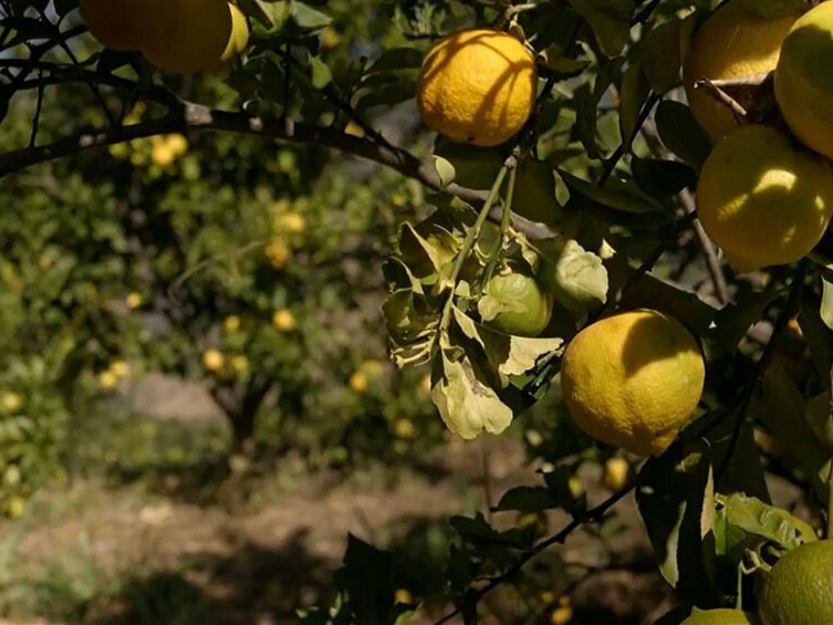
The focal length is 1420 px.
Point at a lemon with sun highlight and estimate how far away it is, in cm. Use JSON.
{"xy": [763, 197], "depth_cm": 63.3}
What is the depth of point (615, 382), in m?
0.696
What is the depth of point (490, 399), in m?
0.689
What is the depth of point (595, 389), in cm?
70.7
